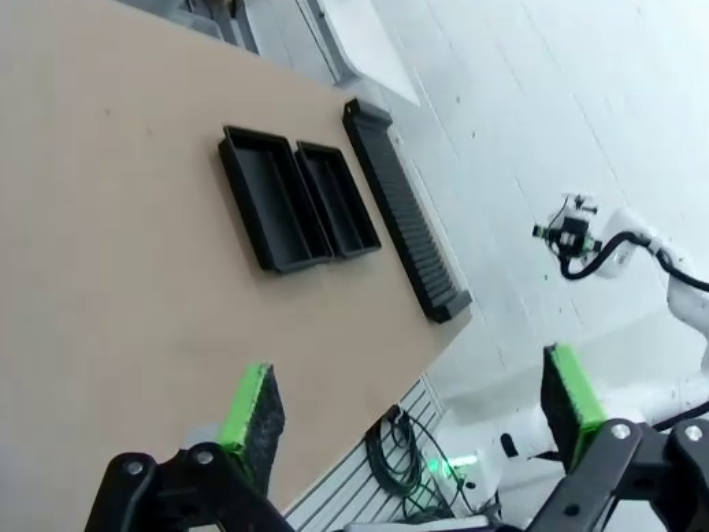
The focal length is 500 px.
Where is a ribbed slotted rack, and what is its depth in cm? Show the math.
Pixel: (407, 224)
Endpoints: (355, 100), (452, 317)
Apparent size = √((452 − 355)² + (317 − 100)²) = 238 px
Actual size ≈ 47.3 cm
Distance = focal length × actual size ÷ apparent size = 500 × 47.3 ÷ 238 = 99.4 cm
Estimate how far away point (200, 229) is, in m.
0.488
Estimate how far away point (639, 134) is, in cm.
193.5
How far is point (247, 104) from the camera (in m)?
0.676
